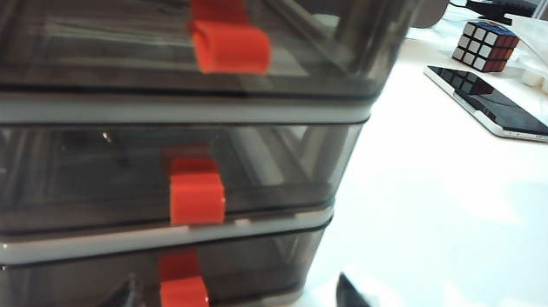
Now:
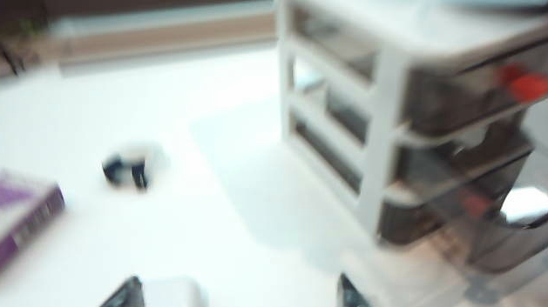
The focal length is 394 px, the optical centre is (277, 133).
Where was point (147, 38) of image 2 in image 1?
out of view
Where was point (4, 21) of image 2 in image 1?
out of view
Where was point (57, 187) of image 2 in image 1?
out of view
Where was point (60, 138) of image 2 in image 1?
out of view
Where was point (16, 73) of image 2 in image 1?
out of view
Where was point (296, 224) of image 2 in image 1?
out of view
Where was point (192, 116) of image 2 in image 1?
out of view
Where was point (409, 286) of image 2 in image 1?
out of view
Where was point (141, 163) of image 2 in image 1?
out of view
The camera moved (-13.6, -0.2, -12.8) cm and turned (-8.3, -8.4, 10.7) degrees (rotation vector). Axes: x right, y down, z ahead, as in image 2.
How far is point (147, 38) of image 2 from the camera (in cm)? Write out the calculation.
Match in image 1: out of view, so can't triangulate
Depth ≈ 57.6 cm
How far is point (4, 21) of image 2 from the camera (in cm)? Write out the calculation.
Match in image 1: out of view, so can't triangulate
Depth ≈ 55.3 cm
